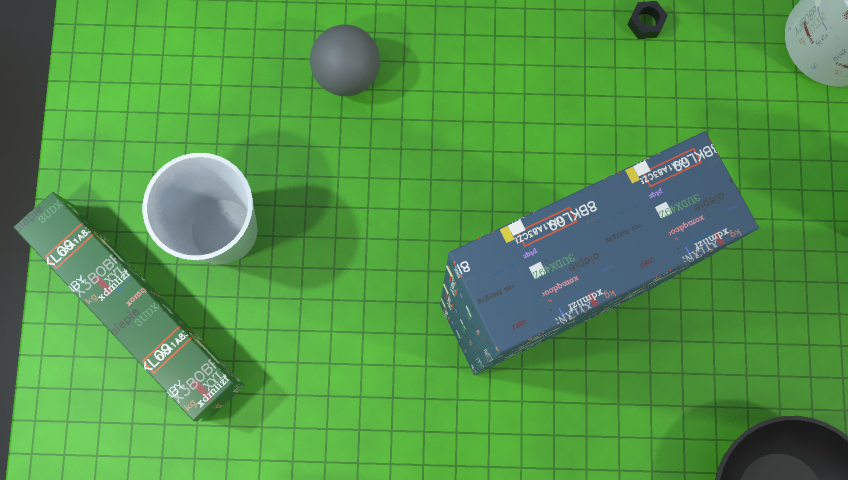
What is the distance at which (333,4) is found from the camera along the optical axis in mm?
765

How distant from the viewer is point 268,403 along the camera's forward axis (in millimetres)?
706

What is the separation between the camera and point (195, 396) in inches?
26.07

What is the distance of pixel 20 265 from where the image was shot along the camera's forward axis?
1.643 metres

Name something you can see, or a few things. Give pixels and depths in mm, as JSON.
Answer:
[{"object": "cup", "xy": [201, 209], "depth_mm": 730}, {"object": "box", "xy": [591, 251], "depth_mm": 493}]

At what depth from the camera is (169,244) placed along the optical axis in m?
0.656

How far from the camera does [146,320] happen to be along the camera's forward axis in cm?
67.2

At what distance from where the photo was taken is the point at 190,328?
71.2 cm

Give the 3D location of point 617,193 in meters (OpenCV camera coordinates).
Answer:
(0.101, -0.024, 0.499)

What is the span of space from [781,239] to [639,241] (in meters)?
0.287

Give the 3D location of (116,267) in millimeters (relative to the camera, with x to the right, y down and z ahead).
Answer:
(-219, 20, 679)

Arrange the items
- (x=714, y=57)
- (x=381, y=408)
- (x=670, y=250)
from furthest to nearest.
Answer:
1. (x=714, y=57)
2. (x=381, y=408)
3. (x=670, y=250)

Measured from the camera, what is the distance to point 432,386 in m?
0.709

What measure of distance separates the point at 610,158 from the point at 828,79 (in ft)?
0.586

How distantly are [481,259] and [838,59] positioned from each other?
377mm

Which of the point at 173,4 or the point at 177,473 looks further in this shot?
the point at 173,4

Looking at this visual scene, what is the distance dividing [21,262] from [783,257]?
1333mm

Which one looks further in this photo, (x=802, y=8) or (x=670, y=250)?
(x=802, y=8)
